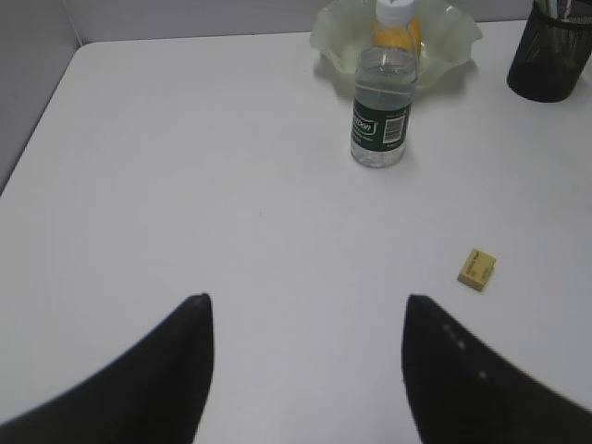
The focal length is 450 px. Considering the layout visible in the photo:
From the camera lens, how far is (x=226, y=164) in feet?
1.643

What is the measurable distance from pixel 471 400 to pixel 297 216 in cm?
37.3

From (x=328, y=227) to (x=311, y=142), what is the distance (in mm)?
124

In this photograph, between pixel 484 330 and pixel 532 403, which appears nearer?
pixel 532 403

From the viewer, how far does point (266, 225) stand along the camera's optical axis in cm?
44.2

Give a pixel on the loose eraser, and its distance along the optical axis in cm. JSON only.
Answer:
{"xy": [476, 268], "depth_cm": 39.2}

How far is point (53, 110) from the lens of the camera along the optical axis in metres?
0.571

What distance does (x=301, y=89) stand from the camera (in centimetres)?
59.2

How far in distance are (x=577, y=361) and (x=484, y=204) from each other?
0.161 m

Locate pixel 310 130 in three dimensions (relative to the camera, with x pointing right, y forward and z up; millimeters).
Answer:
(17, 536, 88)

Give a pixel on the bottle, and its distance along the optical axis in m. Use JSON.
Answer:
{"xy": [381, 115], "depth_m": 0.440}

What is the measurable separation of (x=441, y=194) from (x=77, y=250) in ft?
1.173

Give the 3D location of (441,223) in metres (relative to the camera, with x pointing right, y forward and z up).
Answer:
(0.140, 0.438, -0.017)

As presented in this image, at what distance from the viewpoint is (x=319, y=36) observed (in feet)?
1.933

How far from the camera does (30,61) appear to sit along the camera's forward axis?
538 millimetres

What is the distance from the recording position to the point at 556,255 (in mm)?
411

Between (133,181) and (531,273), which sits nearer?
(531,273)

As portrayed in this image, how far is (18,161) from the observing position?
20.06 inches
